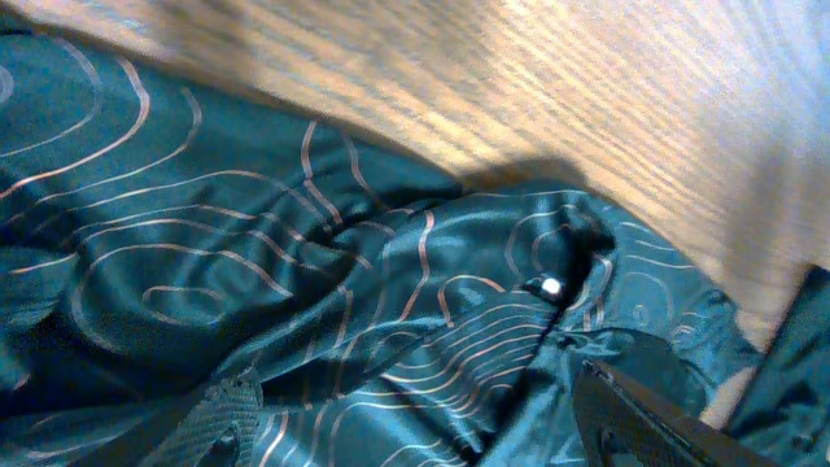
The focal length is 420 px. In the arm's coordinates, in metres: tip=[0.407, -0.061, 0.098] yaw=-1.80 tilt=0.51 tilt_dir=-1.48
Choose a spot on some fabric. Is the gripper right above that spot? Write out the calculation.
Fabric: at (226, 239)
Where the gripper would land: (308, 252)
Error right in the picture ≈ -0.031 m
Error up in the picture ≈ 0.008 m
Picture right, in the arm's axes = (cos(yaw), sin(yaw)) = (cos(-1.80), sin(-1.80)) = (-0.227, -0.974)
Picture up, in the arm's axes = (-sin(yaw), cos(yaw)) = (0.974, -0.227)
Move = error right · picture right + error up · picture up = -0.031 · (-0.227, -0.974) + 0.008 · (0.974, -0.227) = (0.015, 0.028) m
Target = tip + move = (0.407, -0.061) + (0.015, 0.028) = (0.422, -0.033) m
Length of the move = √(0.015² + 0.028²) = 0.032 m
Lined up (within 0.02 m)? 0.032 ≥ 0.02, so no
